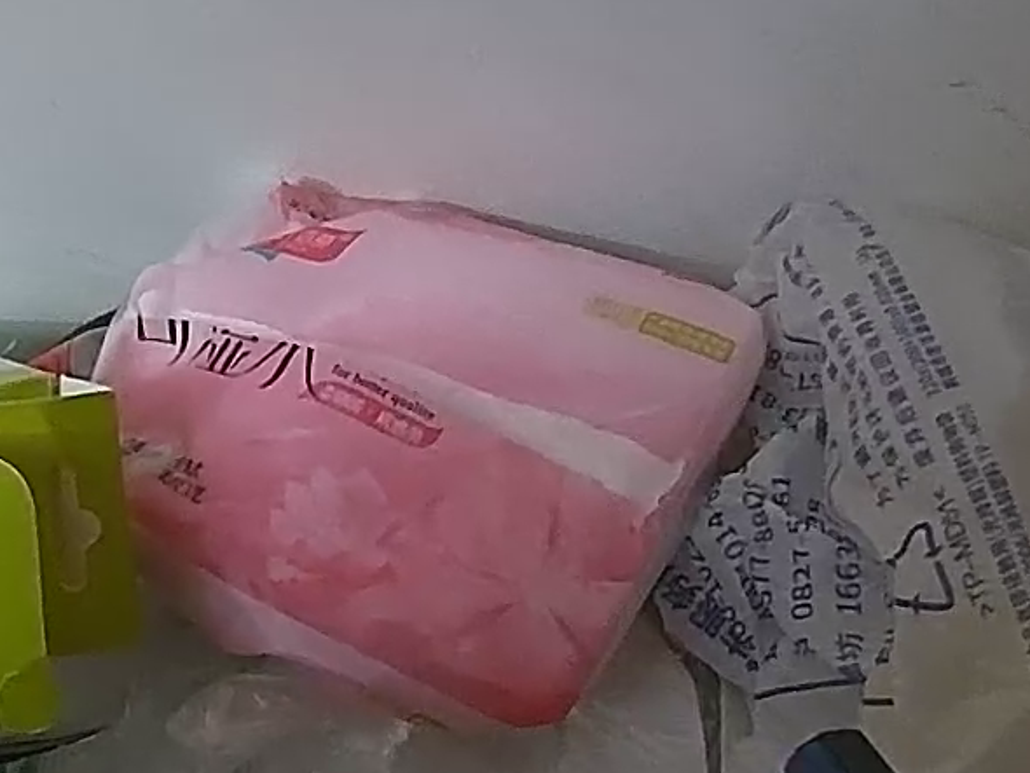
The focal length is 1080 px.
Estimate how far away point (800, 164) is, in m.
0.218
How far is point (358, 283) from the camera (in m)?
0.223
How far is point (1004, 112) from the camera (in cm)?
18.6
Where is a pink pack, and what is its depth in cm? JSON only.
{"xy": [428, 470], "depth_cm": 20.3}
